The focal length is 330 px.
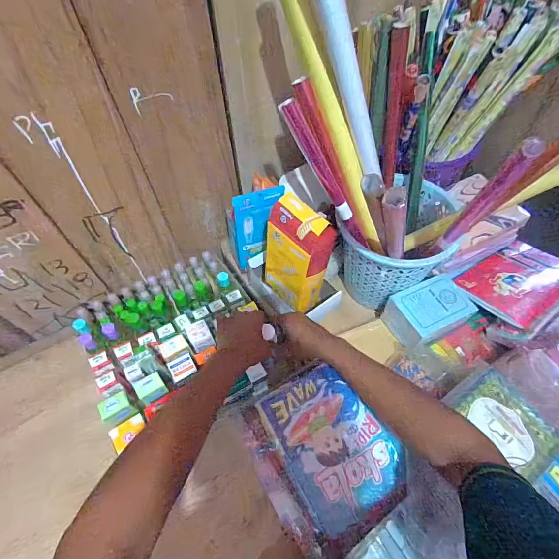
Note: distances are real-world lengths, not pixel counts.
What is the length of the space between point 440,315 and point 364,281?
164 mm

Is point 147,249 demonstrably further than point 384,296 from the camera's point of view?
Yes

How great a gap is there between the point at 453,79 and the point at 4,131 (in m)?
0.673

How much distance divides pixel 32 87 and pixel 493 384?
81.1 cm

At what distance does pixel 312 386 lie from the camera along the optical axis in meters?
0.545

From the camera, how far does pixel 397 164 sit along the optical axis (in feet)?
2.189

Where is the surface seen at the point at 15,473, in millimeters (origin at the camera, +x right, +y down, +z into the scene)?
(-482, 359, 621)

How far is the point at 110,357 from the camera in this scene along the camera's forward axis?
0.608m

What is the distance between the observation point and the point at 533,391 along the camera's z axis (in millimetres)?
548

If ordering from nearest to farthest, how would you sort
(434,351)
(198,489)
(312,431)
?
(312,431), (198,489), (434,351)

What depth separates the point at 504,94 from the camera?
0.588 metres

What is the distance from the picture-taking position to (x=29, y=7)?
44.4cm

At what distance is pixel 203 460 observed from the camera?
1.945ft

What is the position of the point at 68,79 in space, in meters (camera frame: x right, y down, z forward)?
(-0.291, -0.275, 0.508)

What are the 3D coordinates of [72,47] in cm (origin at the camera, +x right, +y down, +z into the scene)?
(-27.2, -30.6, 48.7)

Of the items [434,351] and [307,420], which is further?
[434,351]

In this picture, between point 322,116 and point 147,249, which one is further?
point 147,249

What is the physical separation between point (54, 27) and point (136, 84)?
0.109m

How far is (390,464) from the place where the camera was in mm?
463

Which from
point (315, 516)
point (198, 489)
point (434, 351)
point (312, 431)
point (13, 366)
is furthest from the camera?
point (13, 366)

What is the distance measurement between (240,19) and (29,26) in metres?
0.289

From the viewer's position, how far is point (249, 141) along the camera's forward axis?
0.719m

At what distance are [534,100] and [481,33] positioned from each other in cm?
37.0
